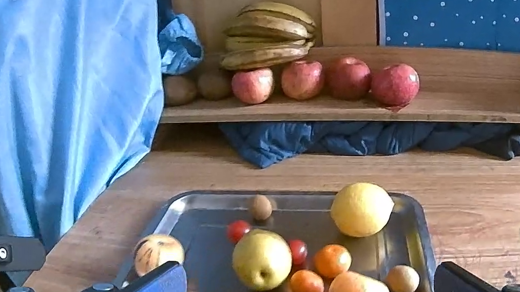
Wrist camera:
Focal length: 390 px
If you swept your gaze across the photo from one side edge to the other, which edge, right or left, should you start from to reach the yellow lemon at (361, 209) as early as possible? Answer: right
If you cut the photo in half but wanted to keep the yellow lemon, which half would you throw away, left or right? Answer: left
